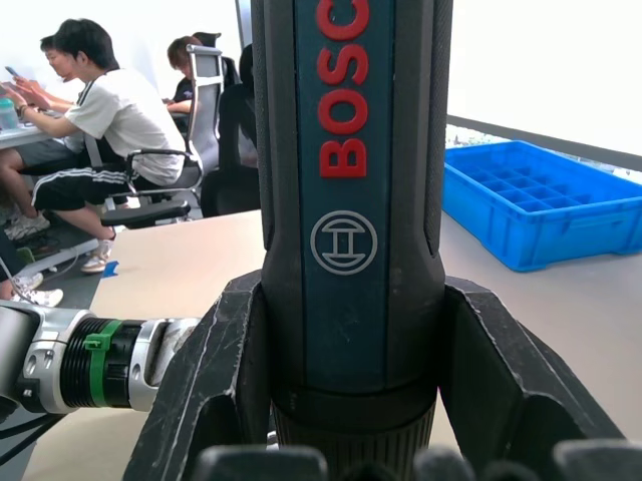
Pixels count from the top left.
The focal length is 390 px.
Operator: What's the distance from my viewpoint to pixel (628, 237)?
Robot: 523 mm.
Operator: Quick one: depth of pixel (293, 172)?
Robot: 66 mm.
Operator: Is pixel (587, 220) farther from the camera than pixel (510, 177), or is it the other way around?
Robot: Pixel (510, 177).
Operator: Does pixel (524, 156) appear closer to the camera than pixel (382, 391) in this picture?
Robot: No.
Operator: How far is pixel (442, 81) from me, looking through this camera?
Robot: 64 mm.
